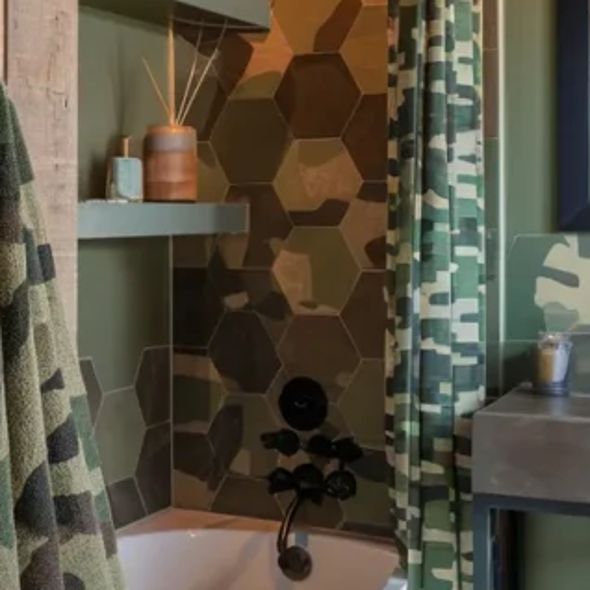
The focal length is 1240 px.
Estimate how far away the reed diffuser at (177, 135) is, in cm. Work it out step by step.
Opposite edges: (193, 56), (191, 202)
Real size ~ 35.3 cm
Size in pixels = sqrt((193 - 191)**2 + (202 - 56)**2) = 146 px
Distance from the camera = focal length * real size / size in pixels = 1240 * 35.3 / 146 = 299.8 cm
